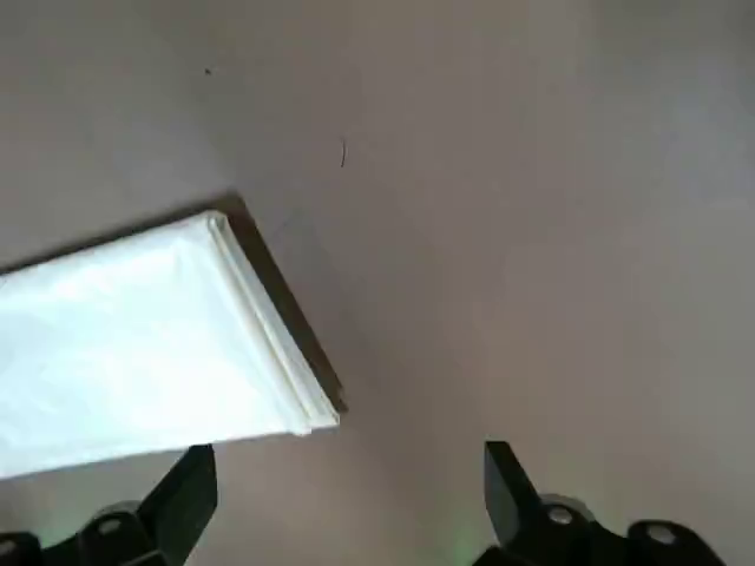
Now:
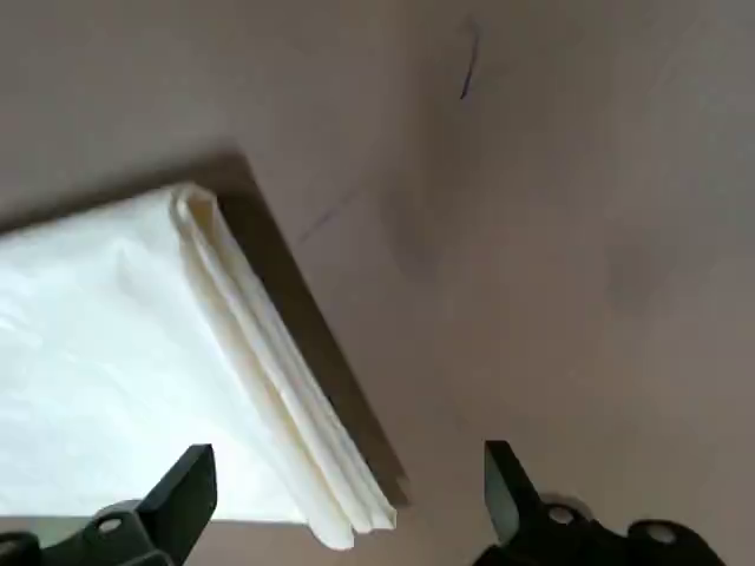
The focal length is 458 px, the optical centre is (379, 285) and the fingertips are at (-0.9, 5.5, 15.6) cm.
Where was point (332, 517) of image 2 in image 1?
[300, 415]
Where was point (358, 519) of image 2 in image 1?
[315, 418]
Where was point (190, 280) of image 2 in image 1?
[219, 268]
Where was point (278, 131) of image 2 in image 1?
[256, 181]
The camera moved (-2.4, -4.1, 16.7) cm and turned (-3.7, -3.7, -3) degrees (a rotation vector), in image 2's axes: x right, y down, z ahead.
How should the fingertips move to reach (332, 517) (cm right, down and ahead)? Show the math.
Same point in image 1: (300, 415)
Lens distortion: small
With the camera's turn undone = (300, 415) rotated by (3.7, 3.7, 3) degrees = (325, 379)
Disparity in y = 379 - 517 = -138 px
Pixels from centre = 379 - 285 = 94 px
Depth = (focal length * move down - pixels from centre * move ahead) / disparity = (458 * (-4.1) - 94 * 16.7) / (-138) = (-1877.8 - 1569.8) / (-138) = -3447.6 / (-138) = 25.0 cm
Right of the camera = (x - centre x) * depth / focal length = (332 - 379) * 25.0 / 458 = -2.6 cm
Down from the camera = (y - centre y) * depth / focal length = (517 - 285) * 25.0 / 458 = 12.7 cm
Offset = (right, down, depth) - fingertips = (-2.6, 12.7, 25.0) - (-0.9, 5.5, 15.6) = (-1.7, 7.2, 9.4) cm
Between the fingers? no
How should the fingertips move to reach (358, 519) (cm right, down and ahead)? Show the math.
Same point in image 1: (315, 418)
Lens distortion: small
With the camera's turn undone = (315, 418) rotated by (3.7, 3.7, 3) degrees = (340, 383)
Disparity in y = 383 - 519 = -136 px
Pixels from centre = 383 - 285 = 98 px
Depth = (focal length * move down - pixels from centre * move ahead) / disparity = (458 * (-4.1) - 98 * 16.7) / (-136) = (-1877.8 - 1636.6) / (-136) = -3514.4 / (-136) = 25.8 cm
Right of the camera ≈ -1.2 cm
Down from the camera ≈ 13.3 cm
Offset = (right, down, depth) - fingertips = (-1.2, 13.3, 25.8) - (-0.9, 5.5, 15.6) = (-0.3, 7.8, 10.2) cm
Between the fingers? no
